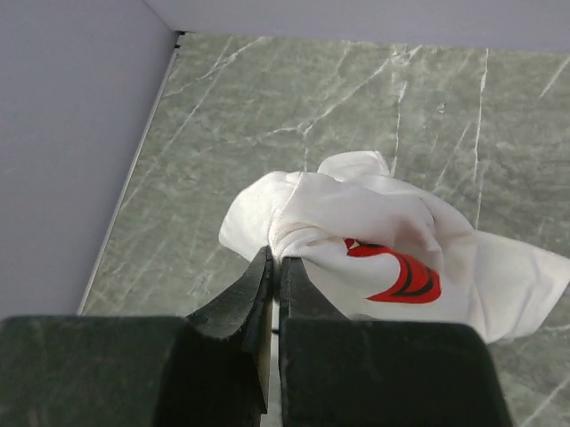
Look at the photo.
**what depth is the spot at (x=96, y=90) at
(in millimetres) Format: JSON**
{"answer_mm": 613}

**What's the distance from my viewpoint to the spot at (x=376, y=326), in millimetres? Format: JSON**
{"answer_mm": 33}

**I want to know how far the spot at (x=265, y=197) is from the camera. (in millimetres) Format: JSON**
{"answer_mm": 167}

